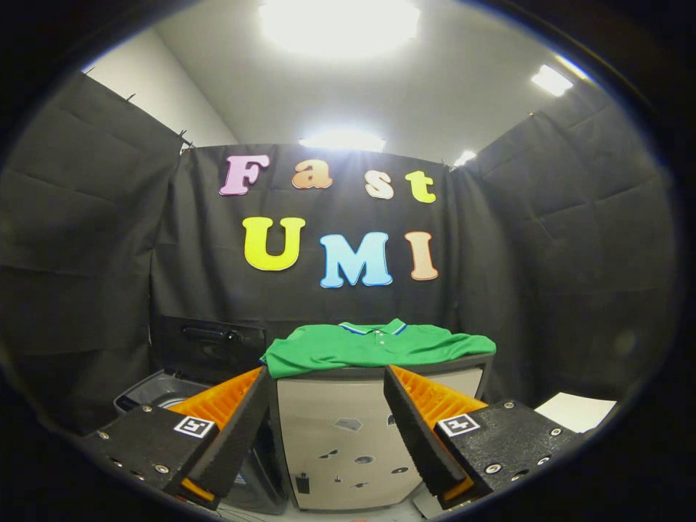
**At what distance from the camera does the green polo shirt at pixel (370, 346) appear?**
38.3 cm

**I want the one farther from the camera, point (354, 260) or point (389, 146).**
point (389, 146)

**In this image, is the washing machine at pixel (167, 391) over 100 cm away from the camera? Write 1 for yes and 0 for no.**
0

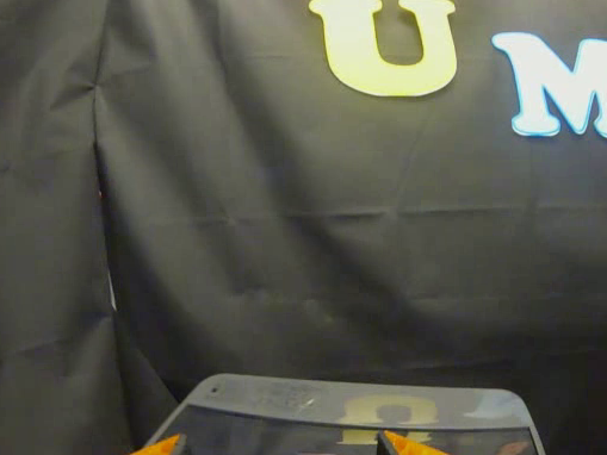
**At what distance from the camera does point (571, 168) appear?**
70.5 cm

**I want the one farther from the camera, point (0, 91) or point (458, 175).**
point (458, 175)

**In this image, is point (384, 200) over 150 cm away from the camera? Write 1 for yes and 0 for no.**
0

